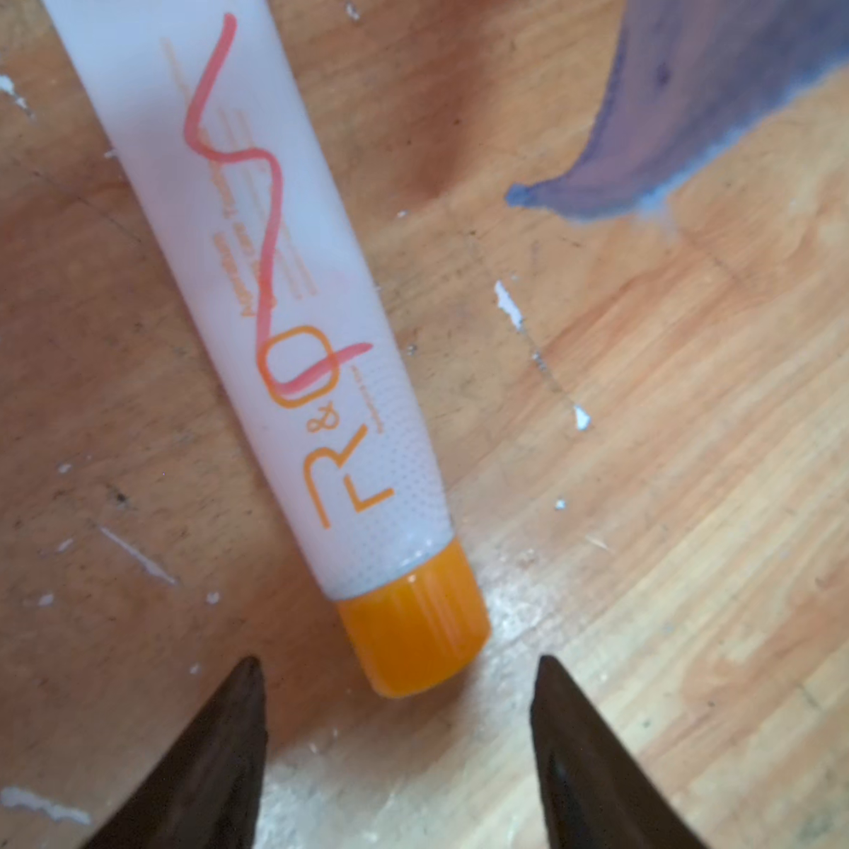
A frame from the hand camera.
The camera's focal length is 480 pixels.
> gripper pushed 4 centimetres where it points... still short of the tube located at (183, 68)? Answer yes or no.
Yes
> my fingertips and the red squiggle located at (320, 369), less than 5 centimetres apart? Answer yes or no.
No
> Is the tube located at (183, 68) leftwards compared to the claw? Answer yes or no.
Yes
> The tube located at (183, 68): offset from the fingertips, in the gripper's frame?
4.2 centimetres left; 10.3 centimetres up; 5.2 centimetres forward
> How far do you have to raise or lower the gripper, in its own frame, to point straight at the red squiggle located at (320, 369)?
5.3 centimetres up
